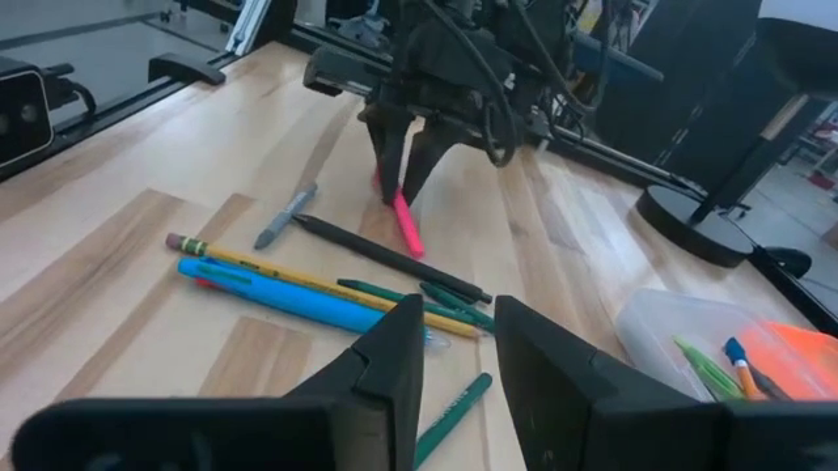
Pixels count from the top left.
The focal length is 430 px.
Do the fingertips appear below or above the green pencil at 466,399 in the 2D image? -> above
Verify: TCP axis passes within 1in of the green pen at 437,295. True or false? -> false
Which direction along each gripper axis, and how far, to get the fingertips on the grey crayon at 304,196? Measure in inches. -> 3.7in left / 0.9in down / 7.9in forward
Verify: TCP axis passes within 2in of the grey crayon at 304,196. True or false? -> false
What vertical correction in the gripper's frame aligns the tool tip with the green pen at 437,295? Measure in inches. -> 3.0in down
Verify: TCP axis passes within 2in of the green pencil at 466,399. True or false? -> false
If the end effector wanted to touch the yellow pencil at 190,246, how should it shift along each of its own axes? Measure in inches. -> 5.3in left / 1.1in down / 4.5in forward
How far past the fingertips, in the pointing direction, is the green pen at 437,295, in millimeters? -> 149mm
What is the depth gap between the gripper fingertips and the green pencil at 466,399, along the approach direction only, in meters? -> 0.078m
